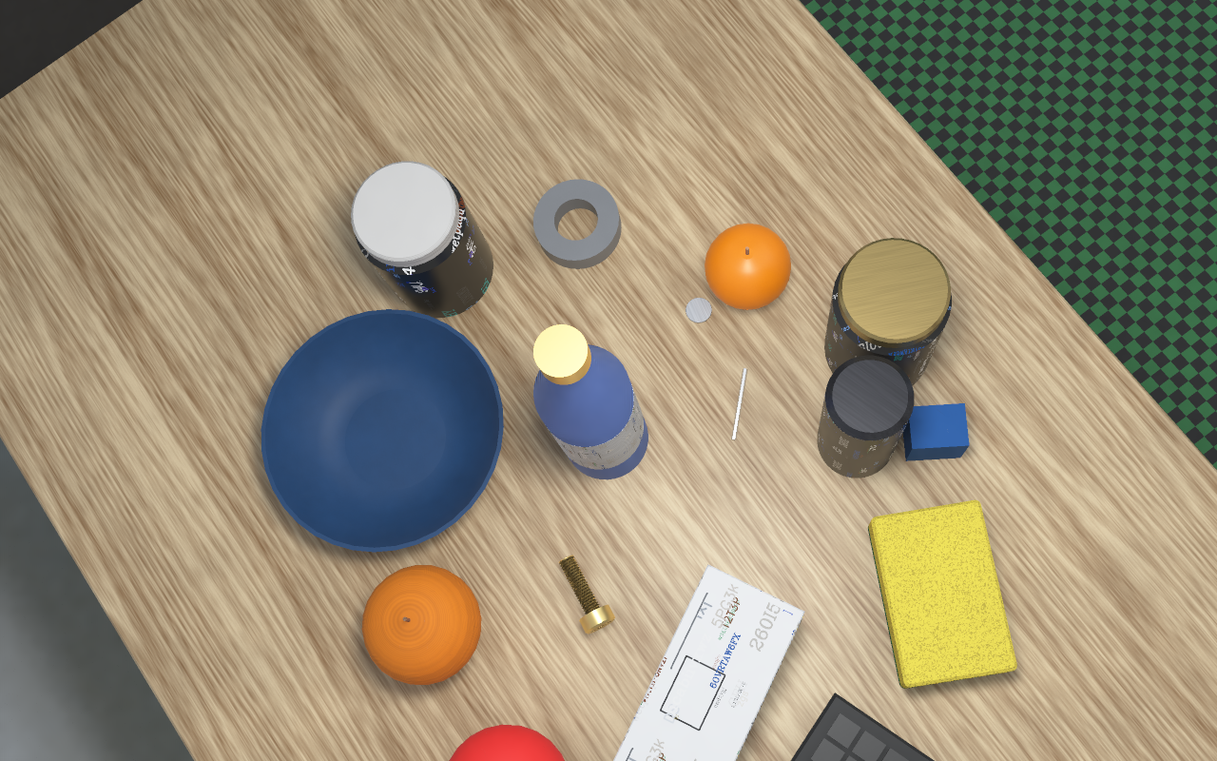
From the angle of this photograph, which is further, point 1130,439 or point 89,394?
point 89,394

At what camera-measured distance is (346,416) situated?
0.995m

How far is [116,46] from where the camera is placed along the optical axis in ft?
3.598

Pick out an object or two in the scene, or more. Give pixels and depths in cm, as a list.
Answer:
- block (936, 433): 90.8 cm

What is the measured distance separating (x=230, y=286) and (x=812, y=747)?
21.14 inches

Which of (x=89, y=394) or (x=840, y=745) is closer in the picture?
(x=840, y=745)

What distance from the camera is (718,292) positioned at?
3.136 ft

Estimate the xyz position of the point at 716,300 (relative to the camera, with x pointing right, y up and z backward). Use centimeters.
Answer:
(7.8, 5.8, -99.1)

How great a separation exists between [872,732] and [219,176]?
0.630m

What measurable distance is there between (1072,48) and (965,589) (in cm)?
99.9

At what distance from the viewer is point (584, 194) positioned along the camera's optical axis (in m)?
1.002

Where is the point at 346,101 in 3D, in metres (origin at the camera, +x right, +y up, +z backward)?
(-0.202, 0.215, -1.063)

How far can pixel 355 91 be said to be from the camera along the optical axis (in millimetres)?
1064

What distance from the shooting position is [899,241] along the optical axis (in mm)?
845

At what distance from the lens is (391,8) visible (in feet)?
3.538

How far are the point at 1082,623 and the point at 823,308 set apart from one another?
275 millimetres

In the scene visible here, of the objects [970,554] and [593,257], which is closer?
[970,554]

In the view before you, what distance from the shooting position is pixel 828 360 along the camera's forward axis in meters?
0.954
